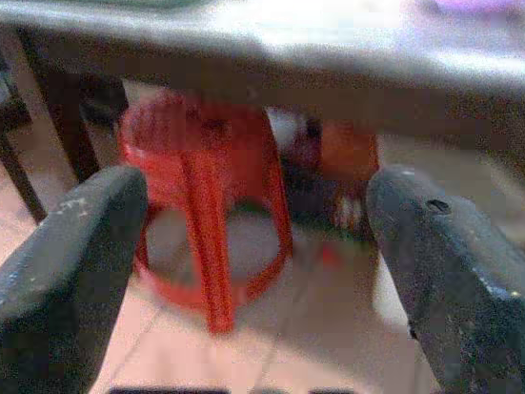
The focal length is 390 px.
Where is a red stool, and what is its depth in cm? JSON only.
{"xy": [205, 155], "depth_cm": 62.7}
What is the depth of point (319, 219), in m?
1.013
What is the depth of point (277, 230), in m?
0.893
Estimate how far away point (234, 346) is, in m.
0.852
